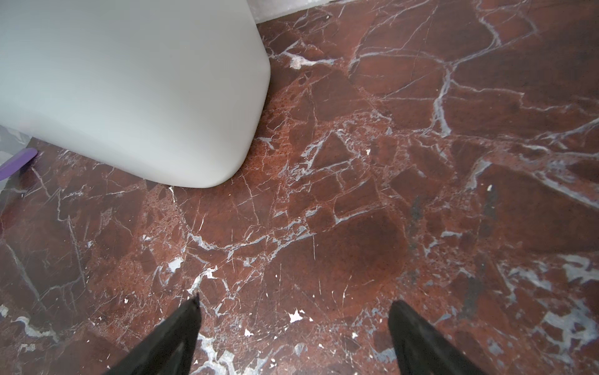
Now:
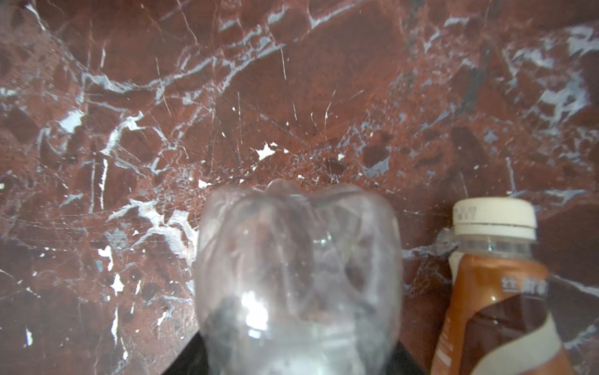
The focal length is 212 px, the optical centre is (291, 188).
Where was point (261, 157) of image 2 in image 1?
[292, 321]
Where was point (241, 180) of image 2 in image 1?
[275, 337]
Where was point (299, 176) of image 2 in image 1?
[320, 345]
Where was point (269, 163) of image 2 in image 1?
[297, 327]
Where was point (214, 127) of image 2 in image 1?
[261, 287]
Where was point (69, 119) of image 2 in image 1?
[174, 262]
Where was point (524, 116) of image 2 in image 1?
[529, 334]
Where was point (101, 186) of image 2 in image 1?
hidden
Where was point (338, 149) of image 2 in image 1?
[352, 327]
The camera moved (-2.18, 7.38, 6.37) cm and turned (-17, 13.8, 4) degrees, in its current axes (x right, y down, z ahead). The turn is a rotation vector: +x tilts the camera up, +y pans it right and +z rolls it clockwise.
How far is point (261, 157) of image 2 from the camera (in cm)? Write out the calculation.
In image 1: (292, 321)
Lens distortion: small, but non-square pixels can throw off triangulation
Depth ≈ 14.8 cm
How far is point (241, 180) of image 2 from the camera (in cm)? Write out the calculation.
In image 1: (275, 337)
Lens distortion: small, but non-square pixels can throw off triangulation
Depth ≈ 14.9 cm
